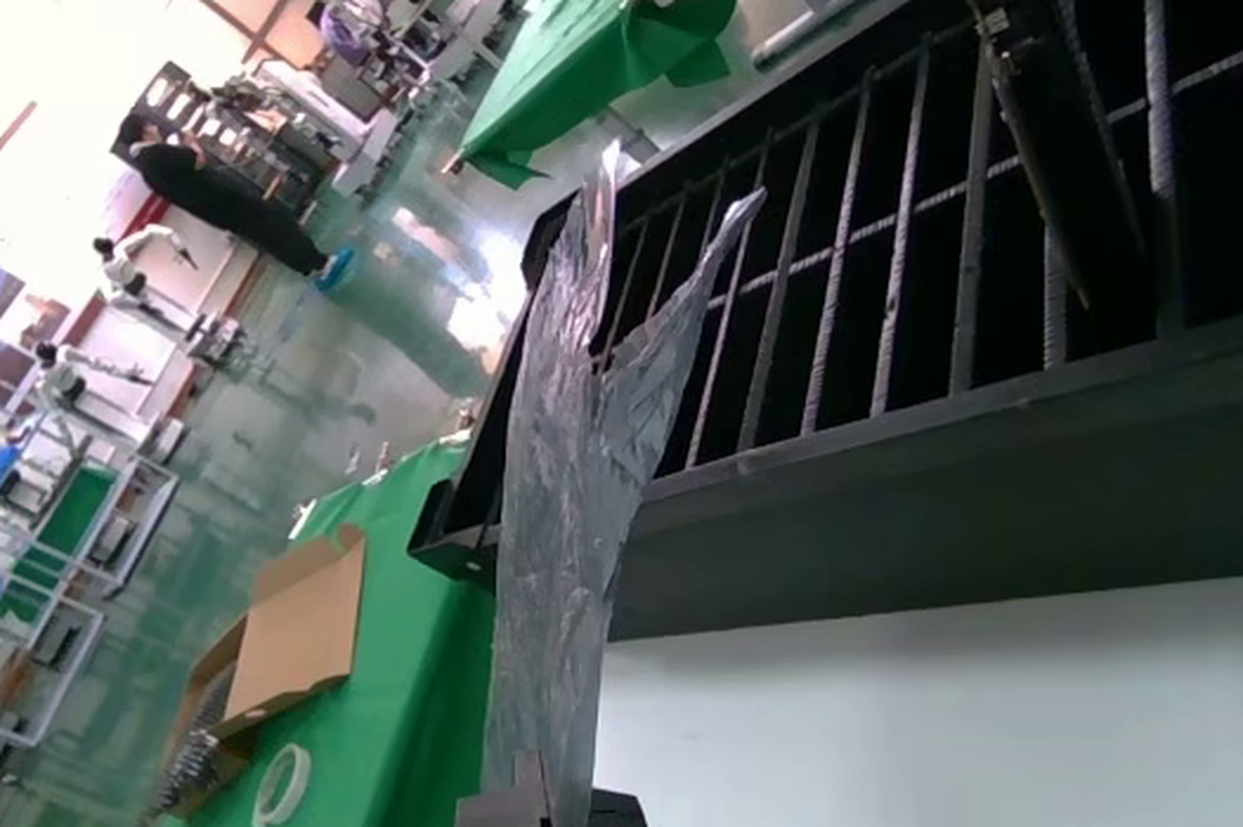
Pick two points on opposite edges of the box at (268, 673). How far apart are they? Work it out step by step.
Physical span ≈ 44.0 cm
Edges: (170, 813), (364, 537)
Span in the image = √((364 − 170)² + (813 − 537)²) = 337 px
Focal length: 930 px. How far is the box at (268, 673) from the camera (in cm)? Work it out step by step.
Depth = focal length × physical span ÷ span in the image = 930 × 44.0 ÷ 337 = 121.4 cm
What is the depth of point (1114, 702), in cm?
40.4
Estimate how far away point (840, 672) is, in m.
0.53
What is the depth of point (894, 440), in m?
0.35
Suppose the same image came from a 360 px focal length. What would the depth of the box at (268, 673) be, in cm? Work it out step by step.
Depth = focal length × physical span ÷ span in the image = 360 × 44.0 ÷ 337 = 47.0 cm
